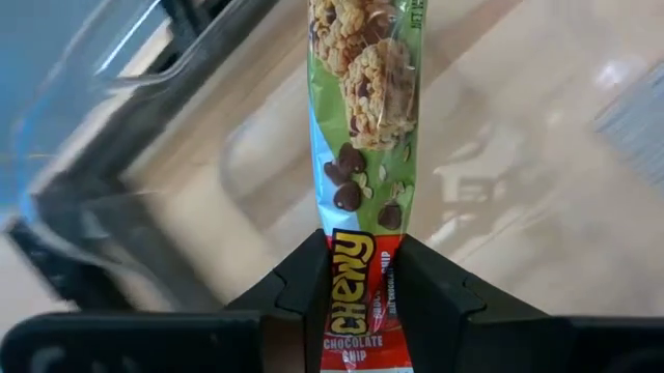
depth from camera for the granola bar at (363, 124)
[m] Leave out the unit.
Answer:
0.081
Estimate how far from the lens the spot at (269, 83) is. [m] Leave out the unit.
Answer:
0.196
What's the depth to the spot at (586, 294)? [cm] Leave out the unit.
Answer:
17.4
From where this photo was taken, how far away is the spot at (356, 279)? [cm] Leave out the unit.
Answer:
8.8
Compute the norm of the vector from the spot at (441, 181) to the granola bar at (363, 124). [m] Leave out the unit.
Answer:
0.115
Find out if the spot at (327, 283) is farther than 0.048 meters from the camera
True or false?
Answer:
true
